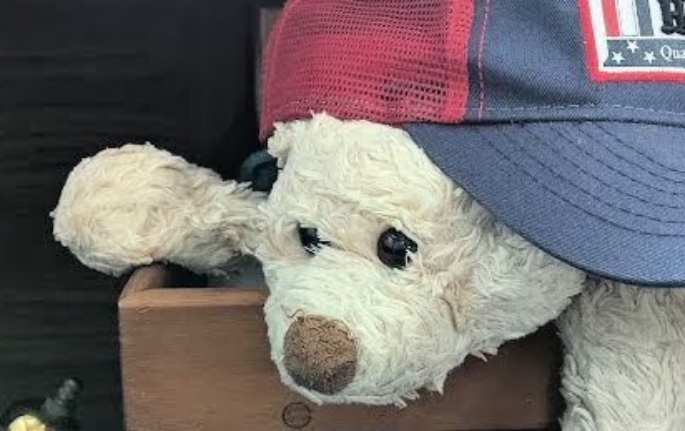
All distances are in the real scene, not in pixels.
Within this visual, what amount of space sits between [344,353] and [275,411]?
3.8 inches

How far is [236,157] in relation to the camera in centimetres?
82

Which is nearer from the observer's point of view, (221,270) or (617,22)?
(617,22)

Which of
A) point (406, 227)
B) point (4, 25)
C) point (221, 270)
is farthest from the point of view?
point (4, 25)

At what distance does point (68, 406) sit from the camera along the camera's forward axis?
2.07 ft

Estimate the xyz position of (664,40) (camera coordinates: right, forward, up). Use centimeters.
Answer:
(13, 43, 7)

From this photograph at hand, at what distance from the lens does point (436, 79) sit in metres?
0.42

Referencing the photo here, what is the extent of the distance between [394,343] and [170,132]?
1.49 ft

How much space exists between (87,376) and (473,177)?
533 millimetres

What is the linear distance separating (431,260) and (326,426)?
0.11 m

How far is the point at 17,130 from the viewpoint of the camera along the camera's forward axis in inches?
31.9

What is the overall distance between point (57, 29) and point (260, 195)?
333 millimetres

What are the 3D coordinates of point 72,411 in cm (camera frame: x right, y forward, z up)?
(-15, 63, -11)

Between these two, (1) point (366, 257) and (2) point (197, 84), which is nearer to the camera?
(1) point (366, 257)

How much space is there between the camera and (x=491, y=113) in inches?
16.3

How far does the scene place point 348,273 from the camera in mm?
414

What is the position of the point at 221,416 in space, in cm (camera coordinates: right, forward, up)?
(-5, 48, -9)

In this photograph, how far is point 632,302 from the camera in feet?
1.43

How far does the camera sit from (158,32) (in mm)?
801

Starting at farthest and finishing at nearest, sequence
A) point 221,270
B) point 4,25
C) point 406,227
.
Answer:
point 4,25 > point 221,270 > point 406,227

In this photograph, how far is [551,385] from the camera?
472 mm

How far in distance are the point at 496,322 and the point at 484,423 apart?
7cm

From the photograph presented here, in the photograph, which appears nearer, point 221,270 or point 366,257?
point 366,257
